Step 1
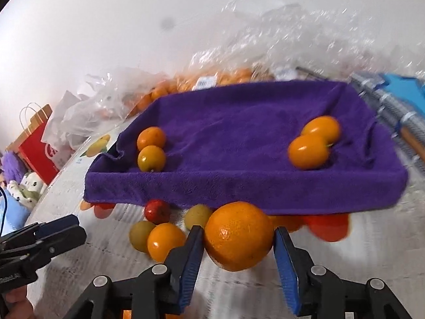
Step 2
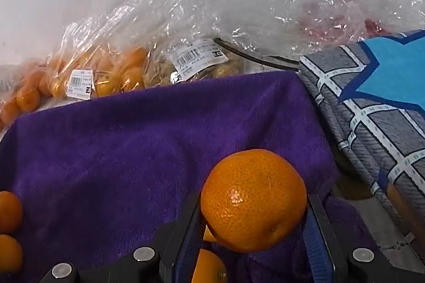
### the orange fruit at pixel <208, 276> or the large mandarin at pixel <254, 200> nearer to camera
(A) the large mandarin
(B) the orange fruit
A

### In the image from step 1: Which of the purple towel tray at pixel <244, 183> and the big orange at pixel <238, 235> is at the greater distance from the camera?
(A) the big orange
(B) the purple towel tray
B

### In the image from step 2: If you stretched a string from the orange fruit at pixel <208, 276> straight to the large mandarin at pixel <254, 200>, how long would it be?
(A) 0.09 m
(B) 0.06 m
B

